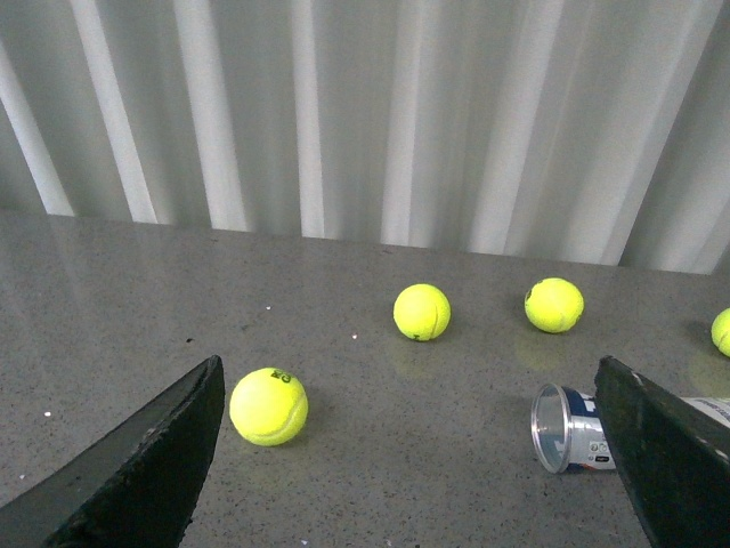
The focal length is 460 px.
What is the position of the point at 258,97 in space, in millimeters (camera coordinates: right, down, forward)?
(-158, -272, 673)

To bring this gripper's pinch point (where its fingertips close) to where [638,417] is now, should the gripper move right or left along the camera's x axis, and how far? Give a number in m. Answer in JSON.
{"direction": "right", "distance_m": 0.043}

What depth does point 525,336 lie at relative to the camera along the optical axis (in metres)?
0.567

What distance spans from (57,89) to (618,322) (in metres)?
0.894

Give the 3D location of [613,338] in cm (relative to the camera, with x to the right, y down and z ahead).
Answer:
(31.5, 7.3, 57.2)

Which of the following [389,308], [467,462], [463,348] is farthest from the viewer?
[389,308]

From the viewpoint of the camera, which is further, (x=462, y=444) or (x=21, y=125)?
(x=21, y=125)

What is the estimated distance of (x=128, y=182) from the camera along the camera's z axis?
2.457ft

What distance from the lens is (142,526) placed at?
7.0 cm

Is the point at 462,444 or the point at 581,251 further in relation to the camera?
the point at 581,251

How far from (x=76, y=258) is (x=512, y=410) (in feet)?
2.096

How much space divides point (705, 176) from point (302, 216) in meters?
0.611

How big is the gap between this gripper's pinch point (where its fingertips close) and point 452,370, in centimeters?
42.2

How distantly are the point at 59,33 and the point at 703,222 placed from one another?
0.988m

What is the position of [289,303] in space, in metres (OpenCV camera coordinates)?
(-0.100, 0.030, 0.604)

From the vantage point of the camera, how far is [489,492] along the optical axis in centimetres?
38.2

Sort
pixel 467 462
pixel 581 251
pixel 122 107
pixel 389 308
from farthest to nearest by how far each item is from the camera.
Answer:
pixel 581 251
pixel 122 107
pixel 389 308
pixel 467 462

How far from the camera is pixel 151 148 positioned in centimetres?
71.6

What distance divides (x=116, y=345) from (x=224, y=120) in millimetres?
356

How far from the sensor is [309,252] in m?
0.727

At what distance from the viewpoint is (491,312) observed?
61.0 cm

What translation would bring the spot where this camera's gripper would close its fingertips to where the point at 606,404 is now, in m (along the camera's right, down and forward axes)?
(0.043, 0.005, -0.006)

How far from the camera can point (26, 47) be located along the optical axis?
65.7 cm

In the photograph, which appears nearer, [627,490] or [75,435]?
[627,490]

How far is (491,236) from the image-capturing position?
29.10 inches

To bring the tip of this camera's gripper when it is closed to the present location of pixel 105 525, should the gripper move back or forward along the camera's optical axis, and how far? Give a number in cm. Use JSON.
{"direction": "back", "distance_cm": 4.0}

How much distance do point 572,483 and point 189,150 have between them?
2.266 ft
